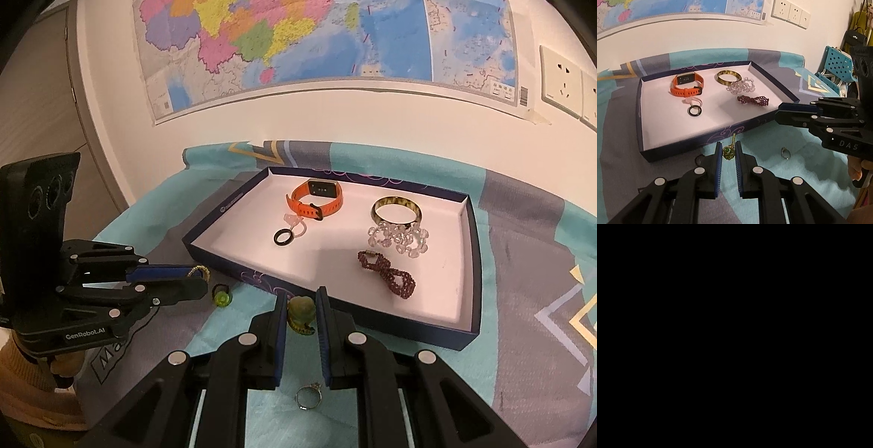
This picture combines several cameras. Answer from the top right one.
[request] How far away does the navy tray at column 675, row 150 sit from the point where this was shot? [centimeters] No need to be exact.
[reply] Looks like 15 cm.
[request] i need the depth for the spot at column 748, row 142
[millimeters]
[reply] The spot at column 748, row 142 sits about 197 mm away.
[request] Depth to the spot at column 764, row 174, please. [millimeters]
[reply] 74 mm from the camera.
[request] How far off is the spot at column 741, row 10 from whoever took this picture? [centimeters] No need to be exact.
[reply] Estimated at 31 cm.
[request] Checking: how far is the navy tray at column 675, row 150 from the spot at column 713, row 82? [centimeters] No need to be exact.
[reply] Best guess: 19 cm.
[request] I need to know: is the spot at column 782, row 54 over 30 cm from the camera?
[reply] Yep
